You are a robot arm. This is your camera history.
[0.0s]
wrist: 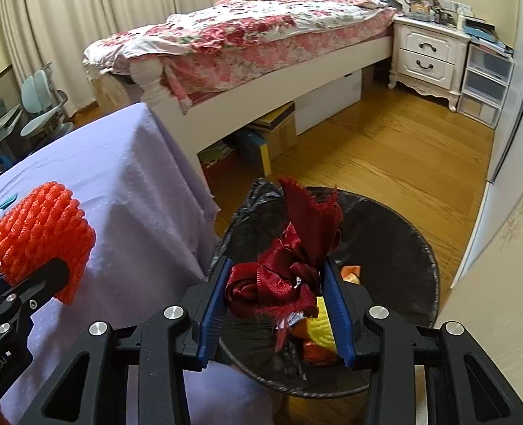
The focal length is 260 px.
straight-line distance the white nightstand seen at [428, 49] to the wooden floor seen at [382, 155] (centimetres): 90
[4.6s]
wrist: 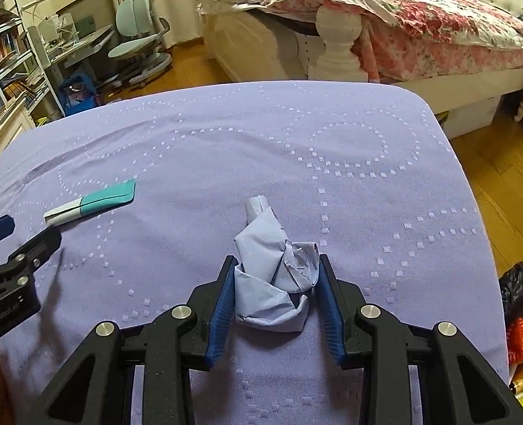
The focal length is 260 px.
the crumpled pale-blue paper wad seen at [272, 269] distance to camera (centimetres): 11
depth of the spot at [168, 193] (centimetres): 17
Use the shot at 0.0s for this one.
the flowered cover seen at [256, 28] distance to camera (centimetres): 70
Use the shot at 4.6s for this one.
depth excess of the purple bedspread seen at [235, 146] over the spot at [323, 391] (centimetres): 10
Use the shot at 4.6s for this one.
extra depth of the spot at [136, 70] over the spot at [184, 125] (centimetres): 166
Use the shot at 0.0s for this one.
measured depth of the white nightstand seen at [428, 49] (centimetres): 114
